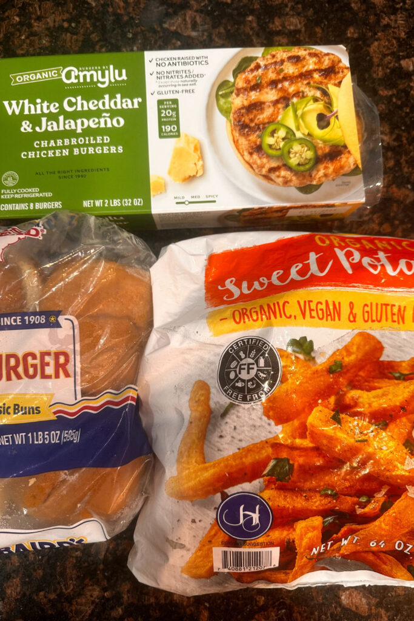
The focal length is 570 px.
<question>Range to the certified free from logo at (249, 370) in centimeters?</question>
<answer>The certified free from logo at (249, 370) lies at roughly 36.5 cm from the camera.</answer>
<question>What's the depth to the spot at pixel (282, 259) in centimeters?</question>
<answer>The spot at pixel (282, 259) is at a depth of 39.7 cm.</answer>
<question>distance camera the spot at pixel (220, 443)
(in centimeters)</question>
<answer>The spot at pixel (220, 443) sits 36.4 cm from the camera.</answer>
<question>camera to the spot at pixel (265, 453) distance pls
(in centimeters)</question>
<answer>The distance between the camera and the spot at pixel (265, 453) comes out to 35.6 cm.</answer>
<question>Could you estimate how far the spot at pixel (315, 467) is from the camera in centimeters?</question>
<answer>The distance from the camera to the spot at pixel (315, 467) is 35.2 cm.</answer>
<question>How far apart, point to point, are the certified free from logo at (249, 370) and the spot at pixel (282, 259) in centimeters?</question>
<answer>From the certified free from logo at (249, 370) to the spot at pixel (282, 259) it is 8.4 cm.</answer>
